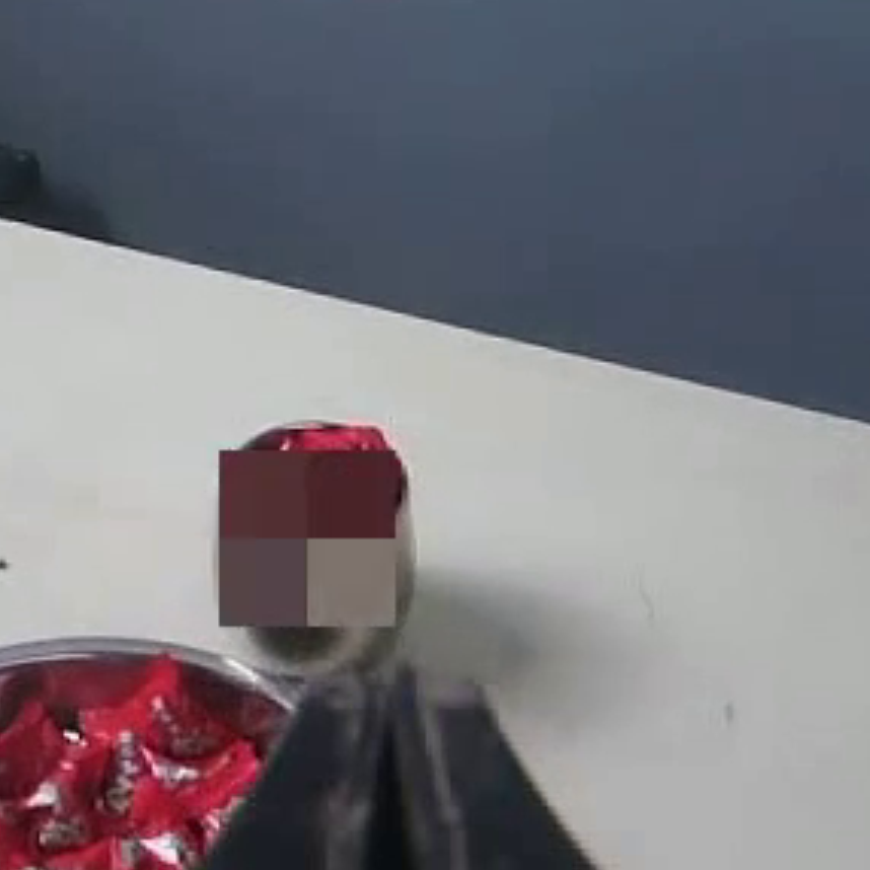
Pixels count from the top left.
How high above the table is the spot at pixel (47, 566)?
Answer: 0.000 metres
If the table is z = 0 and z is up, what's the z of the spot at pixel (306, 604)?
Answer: 0.054 metres
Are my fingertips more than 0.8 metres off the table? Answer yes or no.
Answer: no
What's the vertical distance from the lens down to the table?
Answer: 0.442 metres
